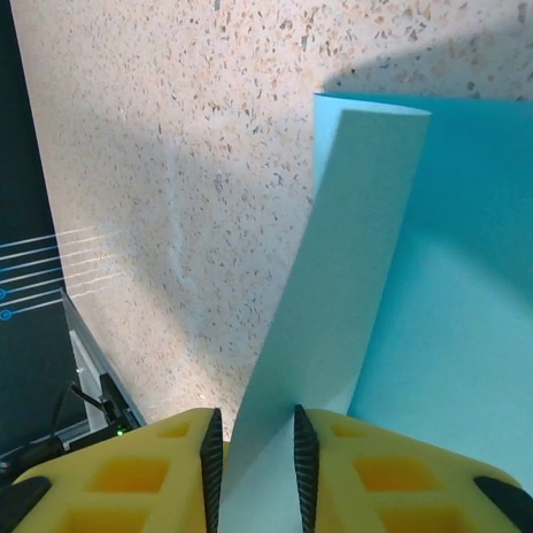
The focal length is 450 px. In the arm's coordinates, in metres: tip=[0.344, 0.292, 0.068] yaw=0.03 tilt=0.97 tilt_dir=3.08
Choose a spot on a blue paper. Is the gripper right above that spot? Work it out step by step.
Blue paper: at (480, 280)
Going straight down, the gripper lands at: (265, 425)
Offset right in the picture ≈ 0.010 m
Offset up in the picture ≈ 0.021 m
Picture right, in the arm's axes = (cos(yaw), sin(yaw)) = (cos(0.03), sin(0.03)) = (1.000, 0.030)
Picture up, in the arm's axes = (-sin(yaw), cos(yaw)) = (-0.030, 1.000)
Move = offset right × picture right + offset up × picture up = 0.010 × (1.000, 0.030) + 0.021 × (-0.030, 1.000) = (0.009, 0.021) m
New position = tip + move = (0.344, 0.292) + (0.009, 0.021) = (0.353, 0.313) m
Length of the move = √(0.009² + 0.021²) = 0.023 m
Lined up (within 0.02 m)? 0.023 ≥ 0.02, so no
